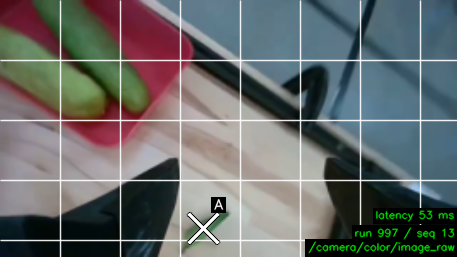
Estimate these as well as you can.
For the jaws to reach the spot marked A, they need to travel 1.6 inches to the left, 5.1 inches down and 3.9 inches forward.
